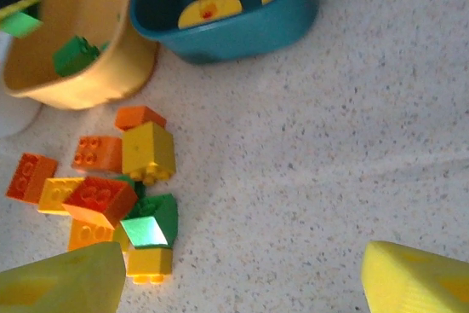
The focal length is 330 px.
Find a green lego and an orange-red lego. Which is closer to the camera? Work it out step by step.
Green lego: at (149, 225), depth ~ 24.8 cm
Orange-red lego: at (36, 167), depth ~ 33.7 cm
Comparison: 24.8 < 33.7
Closer: green lego
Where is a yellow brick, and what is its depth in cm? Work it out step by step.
Location: (57, 190)
Edge pixels: (54, 213), (65, 178)
Size in pixels = sqrt((65 - 54)**2 + (213 - 178)**2) = 37 px
Physical size ~ 3.3 cm
Distance = focal length * physical size / size in pixels = 330 * 3.3 / 37 = 29.4 cm
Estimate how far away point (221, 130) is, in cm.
28.5
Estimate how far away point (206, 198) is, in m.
0.266
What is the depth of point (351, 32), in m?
0.268
